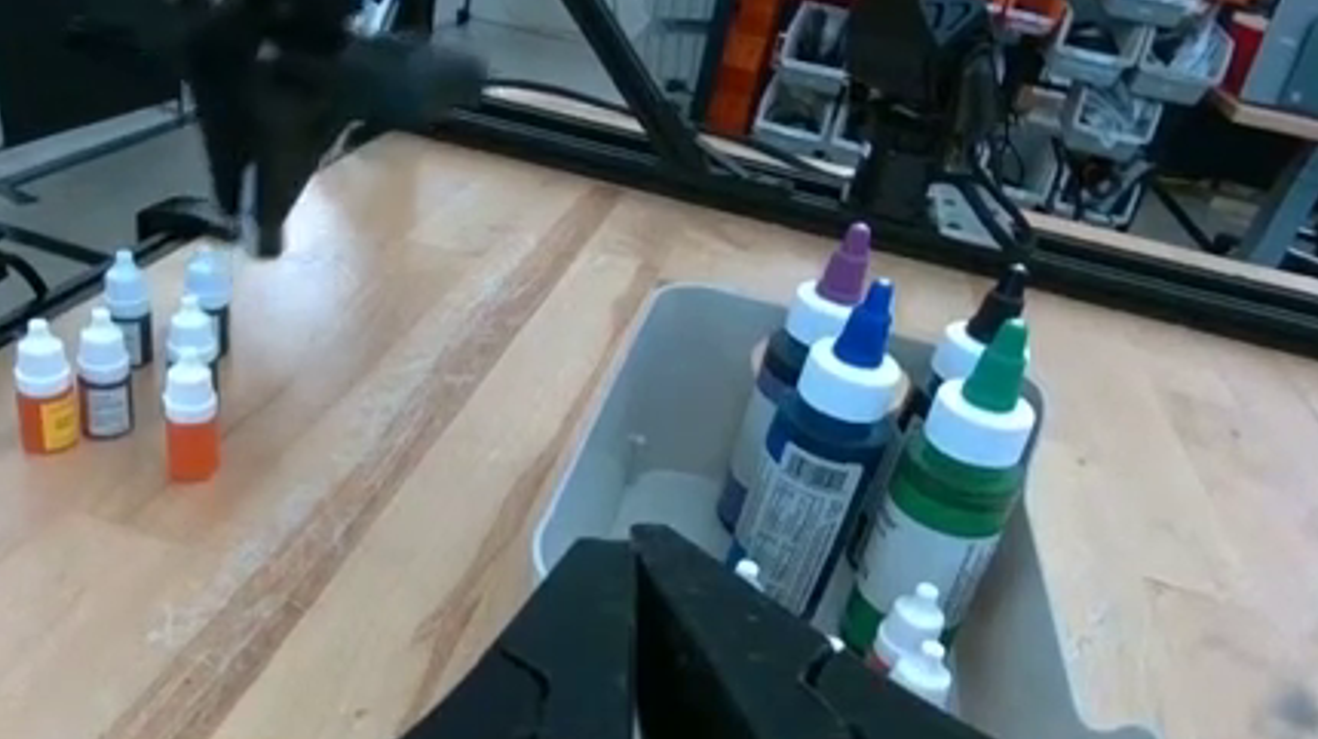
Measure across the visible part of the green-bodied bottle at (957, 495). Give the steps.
Real span ≈ 3.4 cm
Edges: (899, 464), (1004, 521)
Span in the image = √((1004 − 899)² + (521 − 464)²) = 119 px
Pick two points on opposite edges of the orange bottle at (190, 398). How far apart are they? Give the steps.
Real span ≈ 4.7 cm
Edges: (187, 347), (195, 479)
Span in the image = √((195 − 187)² + (479 − 347)²) = 132 px
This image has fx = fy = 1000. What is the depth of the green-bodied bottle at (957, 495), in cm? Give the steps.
Depth = focal length × real span ÷ span in the image = 1000 × 3.4 ÷ 119 = 28.6 cm
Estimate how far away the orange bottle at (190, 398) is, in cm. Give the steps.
Depth = focal length × real span ÷ span in the image = 1000 × 4.7 ÷ 132 = 35.6 cm
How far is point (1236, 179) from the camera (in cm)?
229.6
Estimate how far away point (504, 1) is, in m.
4.582
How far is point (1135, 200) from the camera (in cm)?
200.4
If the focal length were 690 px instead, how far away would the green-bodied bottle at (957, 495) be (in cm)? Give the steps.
Depth = focal length × real span ÷ span in the image = 690 × 3.4 ÷ 119 = 19.7 cm
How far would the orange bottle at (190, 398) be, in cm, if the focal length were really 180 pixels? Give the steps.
Depth = focal length × real span ÷ span in the image = 180 × 4.7 ÷ 132 = 6.4 cm
